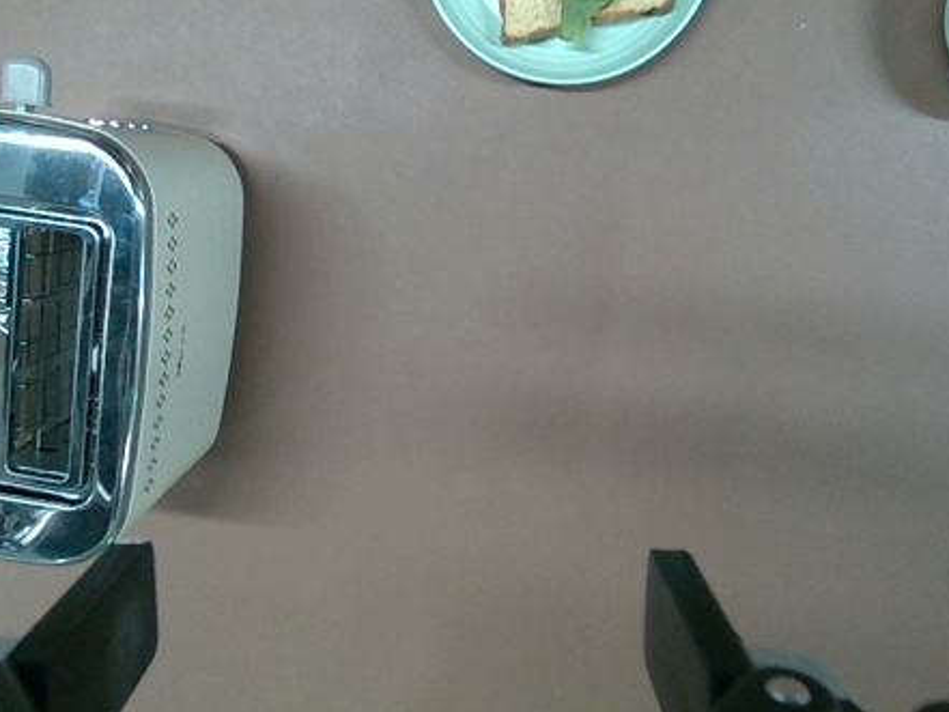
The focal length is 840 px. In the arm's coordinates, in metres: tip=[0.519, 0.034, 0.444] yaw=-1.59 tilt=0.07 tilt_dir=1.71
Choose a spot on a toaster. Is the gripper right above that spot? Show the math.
Toaster: at (106, 222)
Where the gripper would land: (482, 304)
Gap right in the image ≈ -0.191 m
Gap up in the image ≈ 0.068 m
Image right, in the arm's axes = (cos(yaw), sin(yaw)) = (cos(-1.59), sin(-1.59)) = (-0.019, -1.000)
Image up, in the arm's axes = (-sin(yaw), cos(yaw)) = (1.000, -0.019)
Move = gap right × image right + gap up × image up = -0.191 × (-0.019, -1.000) + 0.068 × (1.000, -0.019) = (0.072, 0.190) m
New position = tip + move = (0.519, 0.034) + (0.072, 0.190) = (0.591, 0.224) m
Distance to move = √(0.072² + 0.190²) = 0.203 m
Lined up (within 0.02 m)? 0.203 ≥ 0.02, so no
